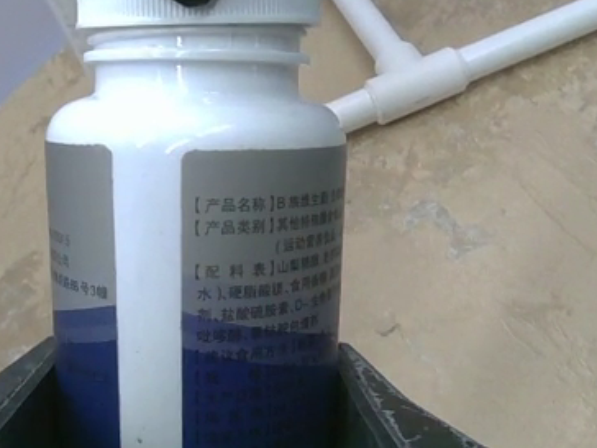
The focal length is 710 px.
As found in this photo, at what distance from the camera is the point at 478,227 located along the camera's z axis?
1.497ft

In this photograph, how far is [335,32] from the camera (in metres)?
0.609

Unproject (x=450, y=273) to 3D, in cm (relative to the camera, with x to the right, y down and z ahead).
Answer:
(9.1, 3.0, 44.0)

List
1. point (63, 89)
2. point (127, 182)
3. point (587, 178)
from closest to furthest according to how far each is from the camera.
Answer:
point (127, 182) → point (587, 178) → point (63, 89)

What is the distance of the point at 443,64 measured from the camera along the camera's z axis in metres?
0.509

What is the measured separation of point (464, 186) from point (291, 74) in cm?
38.4

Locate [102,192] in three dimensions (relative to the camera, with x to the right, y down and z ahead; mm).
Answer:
(-29, -5, 101)

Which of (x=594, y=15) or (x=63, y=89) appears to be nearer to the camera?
(x=594, y=15)

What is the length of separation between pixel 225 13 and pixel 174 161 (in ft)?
0.074

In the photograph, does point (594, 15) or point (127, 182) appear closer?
point (127, 182)

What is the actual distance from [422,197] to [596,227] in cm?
10.6

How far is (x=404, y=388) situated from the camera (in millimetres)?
399

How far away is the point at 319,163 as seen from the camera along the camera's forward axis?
0.109 m

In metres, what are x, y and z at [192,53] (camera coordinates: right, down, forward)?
(-0.015, -0.024, 0.101)

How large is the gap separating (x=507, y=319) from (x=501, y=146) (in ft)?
0.440

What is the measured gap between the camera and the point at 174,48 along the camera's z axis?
0.101 meters

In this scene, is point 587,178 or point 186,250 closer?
point 186,250

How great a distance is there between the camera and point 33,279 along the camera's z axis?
1.662ft

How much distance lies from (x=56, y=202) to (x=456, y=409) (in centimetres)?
32.0

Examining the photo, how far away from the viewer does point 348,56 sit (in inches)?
23.03

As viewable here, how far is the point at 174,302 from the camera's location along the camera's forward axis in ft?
0.334

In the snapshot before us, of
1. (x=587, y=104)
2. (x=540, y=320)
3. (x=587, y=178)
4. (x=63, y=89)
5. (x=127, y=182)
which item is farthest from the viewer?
(x=63, y=89)

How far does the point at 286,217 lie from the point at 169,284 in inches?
0.78
